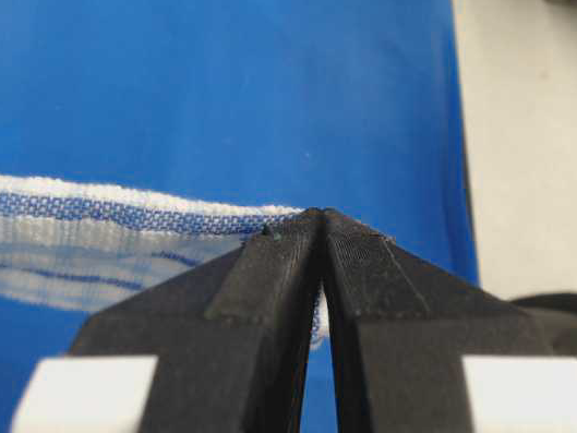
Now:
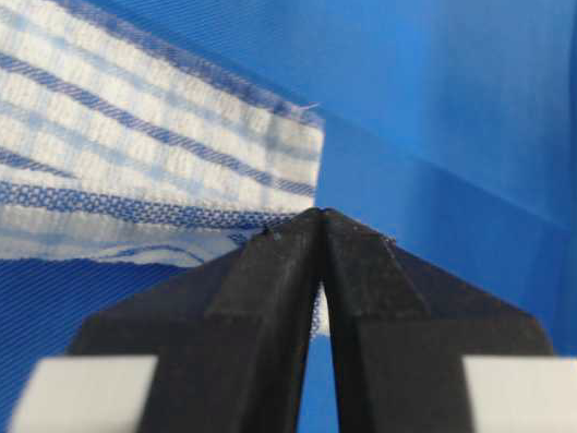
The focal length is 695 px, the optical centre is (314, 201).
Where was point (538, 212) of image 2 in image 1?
hidden
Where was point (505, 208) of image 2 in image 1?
hidden
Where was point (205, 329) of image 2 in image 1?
on the gripper
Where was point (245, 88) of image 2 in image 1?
hidden
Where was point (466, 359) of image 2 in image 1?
on the gripper
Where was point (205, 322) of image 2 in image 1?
on the gripper
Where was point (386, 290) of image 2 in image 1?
on the gripper
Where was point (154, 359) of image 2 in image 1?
on the gripper
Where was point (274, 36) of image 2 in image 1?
hidden
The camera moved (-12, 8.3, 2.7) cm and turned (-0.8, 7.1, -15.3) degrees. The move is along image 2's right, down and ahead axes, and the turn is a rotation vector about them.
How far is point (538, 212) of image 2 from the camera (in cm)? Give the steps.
In image 1: hidden, so can't triangulate
Depth ≈ 35.0 cm
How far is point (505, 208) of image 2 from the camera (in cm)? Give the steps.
In image 1: hidden, so can't triangulate
Depth ≈ 33.7 cm
